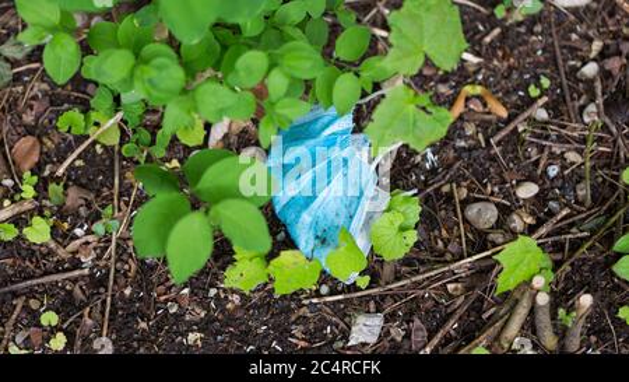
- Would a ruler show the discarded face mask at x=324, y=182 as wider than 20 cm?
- No.
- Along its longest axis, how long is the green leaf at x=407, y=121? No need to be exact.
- ~6 cm.
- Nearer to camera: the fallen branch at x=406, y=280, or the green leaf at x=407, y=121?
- The green leaf.
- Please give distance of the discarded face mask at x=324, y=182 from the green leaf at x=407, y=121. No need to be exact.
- ~20 cm.
